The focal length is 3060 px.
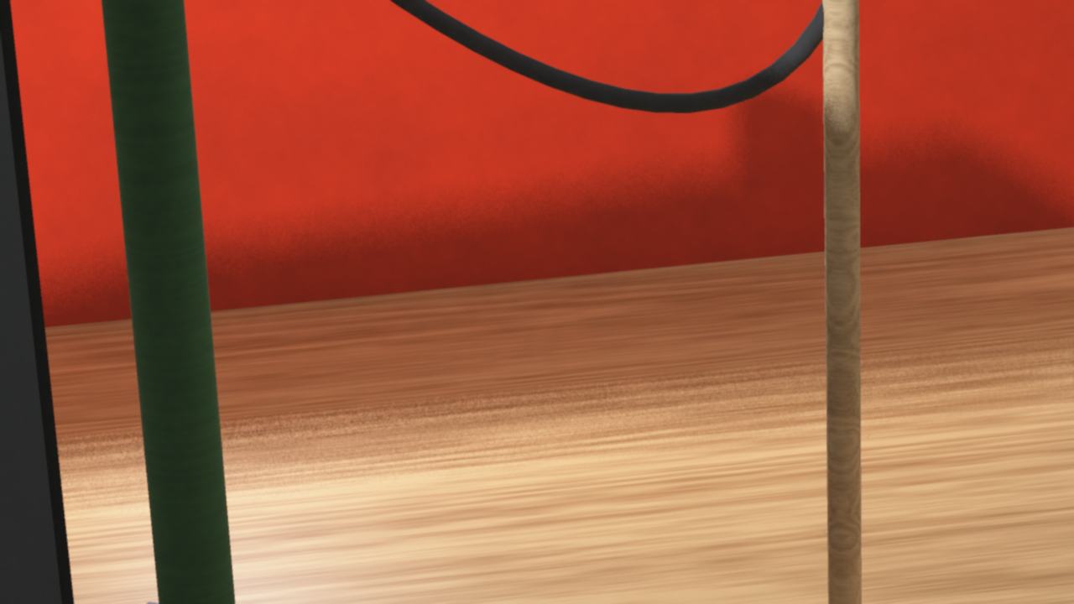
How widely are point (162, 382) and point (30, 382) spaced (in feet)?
1.372

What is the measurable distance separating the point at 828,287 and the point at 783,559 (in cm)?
28.3

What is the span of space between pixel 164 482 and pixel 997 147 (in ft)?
2.178

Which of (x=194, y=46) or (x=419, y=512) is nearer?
(x=419, y=512)

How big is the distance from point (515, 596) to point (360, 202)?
0.384m

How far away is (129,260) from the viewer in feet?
3.755

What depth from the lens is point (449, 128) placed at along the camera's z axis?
1626mm

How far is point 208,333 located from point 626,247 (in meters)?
0.538

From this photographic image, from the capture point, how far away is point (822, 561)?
132.2 centimetres

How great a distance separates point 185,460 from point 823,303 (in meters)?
0.532

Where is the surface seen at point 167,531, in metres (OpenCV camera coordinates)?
(-0.142, 0.088, 1.179)

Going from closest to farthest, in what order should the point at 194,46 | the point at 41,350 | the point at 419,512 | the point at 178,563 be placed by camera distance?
the point at 41,350 → the point at 178,563 → the point at 419,512 → the point at 194,46

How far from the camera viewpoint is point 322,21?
62.77 inches

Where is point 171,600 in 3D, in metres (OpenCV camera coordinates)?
(-0.142, 0.116, 1.190)

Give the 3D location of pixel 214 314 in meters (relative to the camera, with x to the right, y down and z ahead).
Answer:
(-0.172, 0.006, 1.635)

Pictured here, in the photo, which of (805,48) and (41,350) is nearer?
(41,350)

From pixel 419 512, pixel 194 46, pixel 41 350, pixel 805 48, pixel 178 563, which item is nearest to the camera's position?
pixel 41 350

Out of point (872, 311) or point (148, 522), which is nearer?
point (148, 522)

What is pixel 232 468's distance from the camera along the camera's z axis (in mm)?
1442

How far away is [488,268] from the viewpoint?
5.437 ft

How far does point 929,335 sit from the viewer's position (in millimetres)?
1564

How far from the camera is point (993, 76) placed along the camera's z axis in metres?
1.667

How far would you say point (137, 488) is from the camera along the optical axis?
1.425 metres
